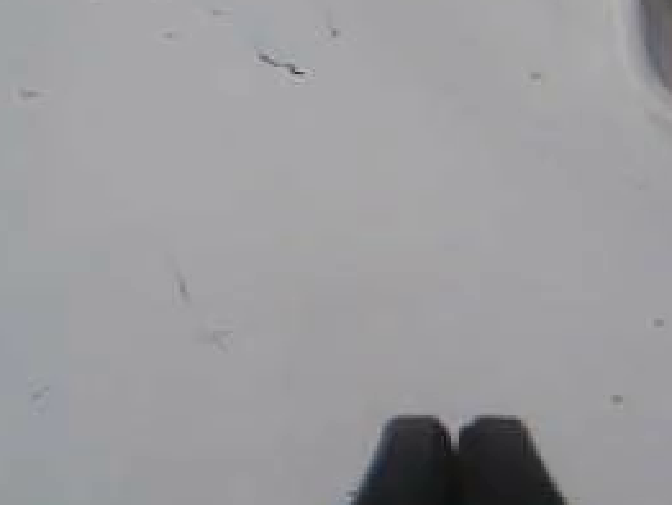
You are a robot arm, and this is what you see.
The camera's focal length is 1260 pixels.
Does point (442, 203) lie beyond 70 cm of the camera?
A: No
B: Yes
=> A
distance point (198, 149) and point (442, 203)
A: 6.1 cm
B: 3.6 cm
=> A
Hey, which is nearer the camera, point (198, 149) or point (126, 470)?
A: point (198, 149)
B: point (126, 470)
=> B
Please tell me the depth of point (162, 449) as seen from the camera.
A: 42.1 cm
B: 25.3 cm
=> B
